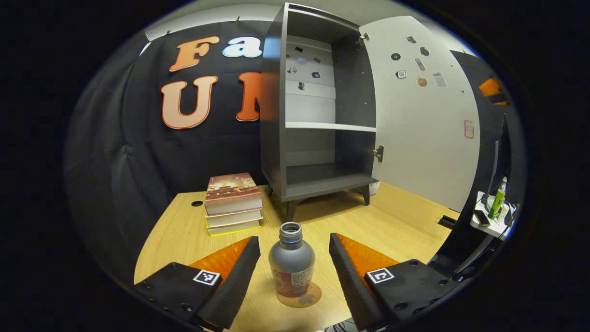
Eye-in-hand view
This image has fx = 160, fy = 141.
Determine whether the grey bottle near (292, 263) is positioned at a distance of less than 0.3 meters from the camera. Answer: Yes
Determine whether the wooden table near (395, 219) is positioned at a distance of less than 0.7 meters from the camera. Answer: Yes
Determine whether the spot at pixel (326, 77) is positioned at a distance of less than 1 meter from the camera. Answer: Yes
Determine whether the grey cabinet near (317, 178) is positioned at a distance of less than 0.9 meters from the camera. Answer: Yes
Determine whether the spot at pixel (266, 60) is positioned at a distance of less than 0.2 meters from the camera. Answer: No
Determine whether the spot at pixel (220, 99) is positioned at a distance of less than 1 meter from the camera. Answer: Yes
